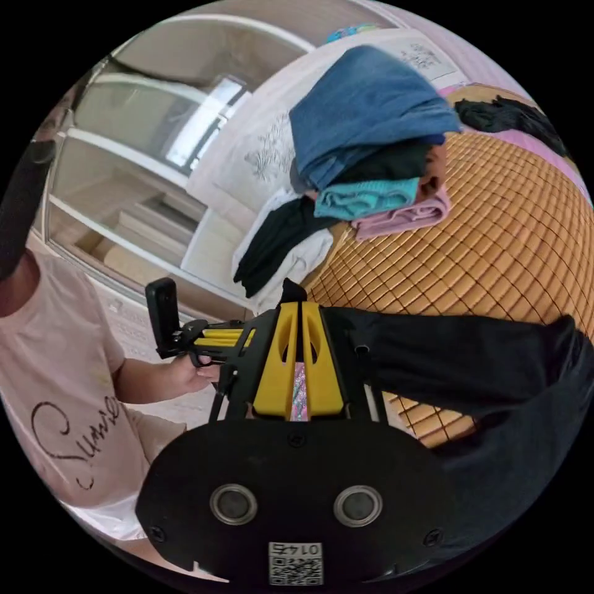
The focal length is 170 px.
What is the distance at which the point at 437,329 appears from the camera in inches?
6.50

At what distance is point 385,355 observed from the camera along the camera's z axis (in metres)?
0.203

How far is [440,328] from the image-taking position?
16.2 cm

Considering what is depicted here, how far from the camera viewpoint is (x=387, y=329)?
219 mm

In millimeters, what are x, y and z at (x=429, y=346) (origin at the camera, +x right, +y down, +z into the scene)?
(158, 50, 166)

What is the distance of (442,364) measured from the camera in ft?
0.469

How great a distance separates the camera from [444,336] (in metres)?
0.155

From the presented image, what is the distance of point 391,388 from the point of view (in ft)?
0.591

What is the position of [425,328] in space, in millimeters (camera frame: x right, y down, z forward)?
(161, 31, 177)

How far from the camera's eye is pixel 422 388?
5.95 inches

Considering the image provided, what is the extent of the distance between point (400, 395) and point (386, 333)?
8.3cm
